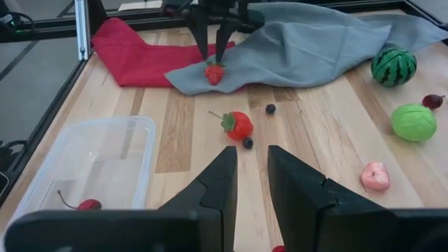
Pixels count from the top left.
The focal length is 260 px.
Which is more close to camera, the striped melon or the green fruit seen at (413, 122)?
the green fruit
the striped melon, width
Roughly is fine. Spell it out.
fifty-eight millimetres
